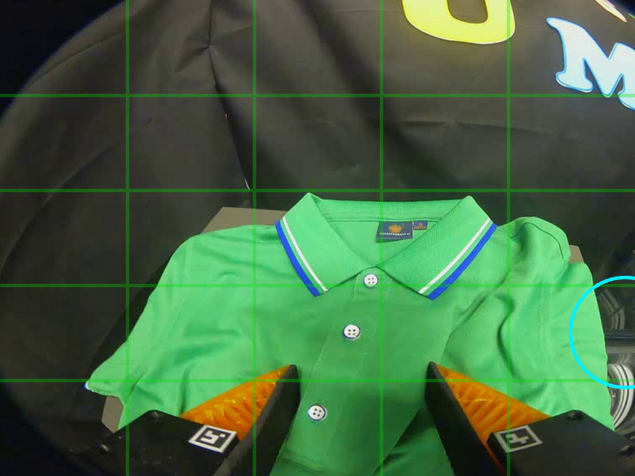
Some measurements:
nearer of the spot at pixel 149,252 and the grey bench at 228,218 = The grey bench at 228,218
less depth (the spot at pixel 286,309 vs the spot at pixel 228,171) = The spot at pixel 286,309
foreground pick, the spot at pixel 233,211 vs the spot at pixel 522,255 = The spot at pixel 522,255
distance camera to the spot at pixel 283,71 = 0.576 meters
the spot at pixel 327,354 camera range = 0.133 meters
